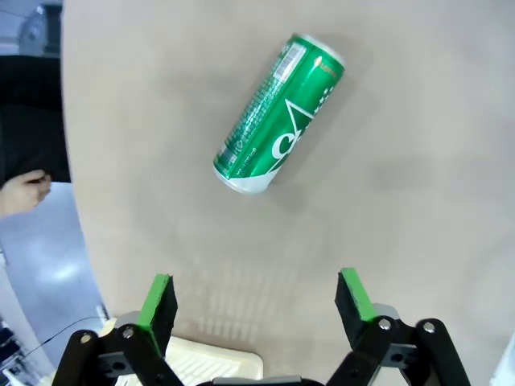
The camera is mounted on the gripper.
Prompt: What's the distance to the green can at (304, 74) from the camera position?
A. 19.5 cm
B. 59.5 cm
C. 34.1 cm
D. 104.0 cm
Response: A

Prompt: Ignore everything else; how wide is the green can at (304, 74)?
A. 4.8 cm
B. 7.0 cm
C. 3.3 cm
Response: A

